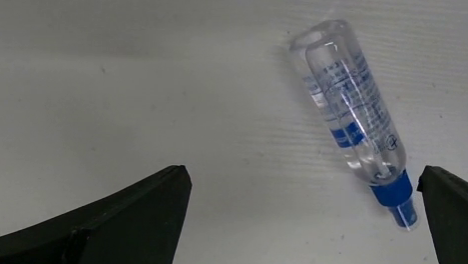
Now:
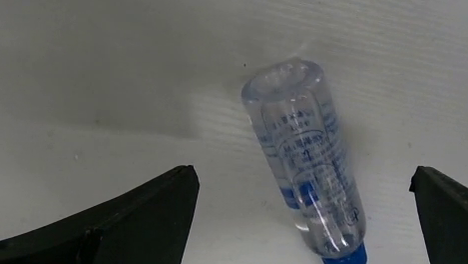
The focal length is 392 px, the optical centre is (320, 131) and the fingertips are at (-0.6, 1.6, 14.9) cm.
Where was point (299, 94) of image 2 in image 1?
[332, 41]
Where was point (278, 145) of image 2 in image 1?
[324, 92]
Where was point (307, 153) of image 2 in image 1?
[347, 98]
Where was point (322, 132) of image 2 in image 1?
[357, 78]
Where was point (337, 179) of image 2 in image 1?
[374, 113]
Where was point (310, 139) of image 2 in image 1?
[348, 85]
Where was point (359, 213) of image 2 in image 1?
[397, 140]
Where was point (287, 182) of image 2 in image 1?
[336, 123]
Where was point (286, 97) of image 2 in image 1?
[322, 43]
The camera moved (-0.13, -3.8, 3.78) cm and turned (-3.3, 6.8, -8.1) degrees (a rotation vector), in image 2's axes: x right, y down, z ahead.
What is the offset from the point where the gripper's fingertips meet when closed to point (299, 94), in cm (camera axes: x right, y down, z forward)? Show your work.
In image 1: (332, 41)
Lens distortion: small
With the camera's turn undone = (332, 41) rotated by (3.3, -6.8, 8.1) degrees = (300, 16)
Shift in y = 16 - 94 = -78 px
Pixels from centre = 16 - 131 = -115 px
Depth = (focal length * move down - pixels from centre * move ahead) / shift = (392 * (-3.8) - (-115) * 3.78) / (-78) = (-1489.6 - (-434.7)) / (-78) = -1054.9 / (-78) = 13.5 cm
Right of the camera = (x - centre x) * depth / focal length = (299 - 320) * 13.5 / 392 = -0.7 cm
Down from the camera = (y - centre y) * depth / focal length = (94 - 131) * 13.5 / 392 = -1.3 cm
From the fingertips = (right, down, depth) - fingertips = (-0.7, -1.3, 13.5) - (-0.6, 1.6, 14.9) = (-0.1, -2.9, -1.4) cm
Is that point where the fingertips would close? no
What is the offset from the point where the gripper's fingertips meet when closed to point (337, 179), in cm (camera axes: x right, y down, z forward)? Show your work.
In image 1: (374, 113)
Lens distortion: small
With the camera's turn undone = (374, 113) rotated by (3.3, -6.8, 8.1) degrees = (331, 95)
Shift in y = 95 - 179 = -84 px
Pixels from centre = 95 - 131 = -36 px
Depth = (focal length * move down - pixels from centre * move ahead) / shift = (392 * (-3.8) - (-36) * 3.78) / (-84) = (-1489.6 - (-136.08)) / (-84) = -1353.52 / (-84) = 16.1 cm
Right of the camera = (x - centre x) * depth / focal length = (337 - 320) * 16.1 / 392 = 0.7 cm
Down from the camera = (y - centre y) * depth / focal length = (179 - 131) * 16.1 / 392 = 2.0 cm
From the fingertips = (right, down, depth) - fingertips = (0.7, 2.0, 16.1) - (-0.6, 1.6, 14.9) = (1.3, 0.4, 1.2) cm
Is that point where the fingertips would close? maybe
